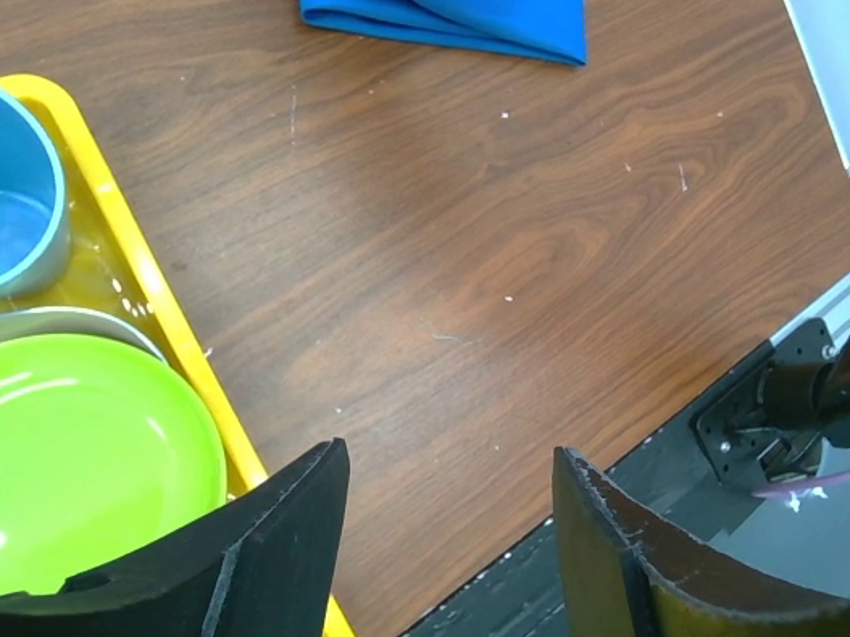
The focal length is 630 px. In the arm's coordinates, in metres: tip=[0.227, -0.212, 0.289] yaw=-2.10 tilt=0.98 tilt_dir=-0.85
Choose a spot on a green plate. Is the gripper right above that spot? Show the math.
Green plate: pixel (91, 452)
Spot straight below the gripper: (278, 417)
Offset right in the picture ≈ -0.096 m
Offset up in the picture ≈ -0.013 m
Picture right, in the arm's axes = (cos(yaw), sin(yaw)) = (cos(-2.10), sin(-2.10)) = (-0.505, -0.863)
Picture up, in the arm's axes = (-sin(yaw), cos(yaw)) = (0.863, -0.505)
Move = offset right × picture right + offset up × picture up = -0.096 × (-0.505, -0.863) + (-0.013) × (0.863, -0.505) = (0.037, 0.089) m
New position = tip + move = (0.227, -0.212) + (0.037, 0.089) = (0.264, -0.123) m
Distance to move = √(0.037² + 0.089²) = 0.096 m
Lined up (within 0.02 m)? 0.096 ≥ 0.02, so no
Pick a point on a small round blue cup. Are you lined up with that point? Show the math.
Small round blue cup: pixel (12, 210)
Spot straight below the gripper: (278, 417)
Offset right in the picture ≈ -0.143 m
Offset up in the picture ≈ 0.113 m
Picture right, in the arm's axes = (cos(yaw), sin(yaw)) = (cos(-2.10), sin(-2.10)) = (-0.505, -0.863)
Picture up, in the arm's axes = (-sin(yaw), cos(yaw)) = (0.863, -0.505)
Move = offset right × picture right + offset up × picture up = -0.143 × (-0.505, -0.863) + 0.113 × (0.863, -0.505) = (0.170, 0.066) m
New position = tip + move = (0.227, -0.212) + (0.170, 0.066) = (0.397, -0.146) m
Distance to move = √(0.170² + 0.066²) = 0.182 m
Lined up (within 0.02 m)? 0.182 ≥ 0.02, so no
